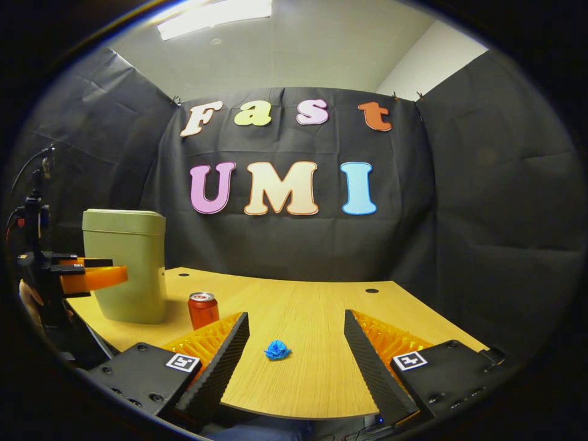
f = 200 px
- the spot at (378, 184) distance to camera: 86 cm.
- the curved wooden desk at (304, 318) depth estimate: 45 cm.
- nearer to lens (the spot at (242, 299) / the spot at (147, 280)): The spot at (147, 280).
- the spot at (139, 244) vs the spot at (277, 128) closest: The spot at (139, 244).
